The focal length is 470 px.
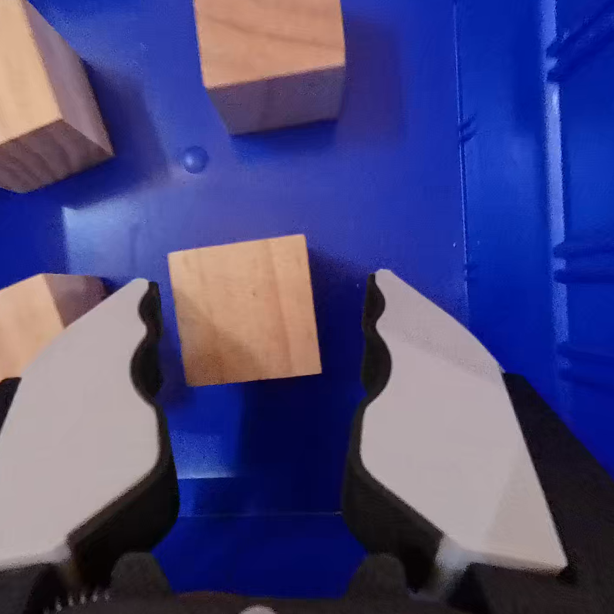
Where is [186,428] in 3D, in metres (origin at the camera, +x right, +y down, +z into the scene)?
(-0.045, 0.045, 0.170)

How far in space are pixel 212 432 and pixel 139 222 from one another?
81 millimetres

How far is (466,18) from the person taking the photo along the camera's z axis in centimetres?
15.8

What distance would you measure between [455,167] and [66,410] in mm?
142

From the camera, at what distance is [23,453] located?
2.78 inches

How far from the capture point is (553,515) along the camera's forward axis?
69 mm

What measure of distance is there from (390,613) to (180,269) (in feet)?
0.33

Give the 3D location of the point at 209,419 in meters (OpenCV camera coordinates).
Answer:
(-0.037, 0.042, 0.169)

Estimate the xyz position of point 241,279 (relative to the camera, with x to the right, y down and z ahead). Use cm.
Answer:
(-1.9, -0.7, 13.0)

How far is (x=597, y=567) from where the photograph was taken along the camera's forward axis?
0.208 ft

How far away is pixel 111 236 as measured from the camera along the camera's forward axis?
0.17 metres

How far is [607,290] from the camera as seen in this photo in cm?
10.4

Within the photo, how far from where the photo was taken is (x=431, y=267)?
167mm

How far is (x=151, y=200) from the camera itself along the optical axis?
167mm

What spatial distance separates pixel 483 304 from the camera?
156mm
